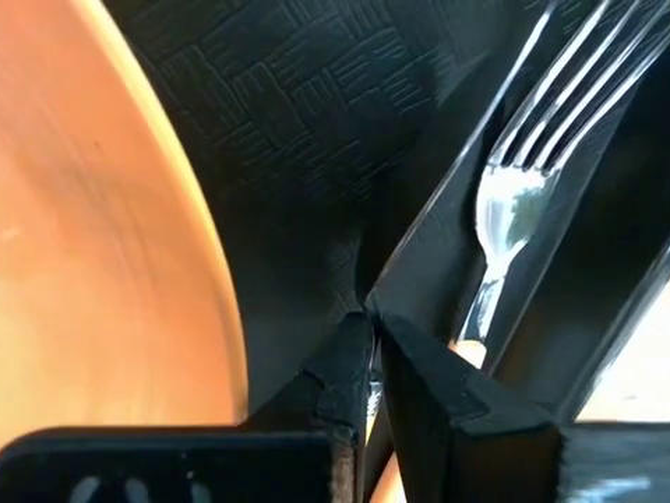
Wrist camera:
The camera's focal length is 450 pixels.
> Who is nearer to the camera, point [200, 178] or point [303, 284]?
point [200, 178]
> How far is point [385, 157] from the fork located at [510, 182]? Give it in millimeters.
32
> Please report the distance between the lens and the fork located at [510, 182]. Give it in millimeters.
110
> If I drew a straight line from point [328, 155] to point [200, 178], how long would it be? Give it in millimeters.
27
> How far does the camera sit from point [278, 234]? Give it in millimeters.
104
> Work out how far point [473, 78] is from the camera's viewpoint. Give it in millimeters.
97
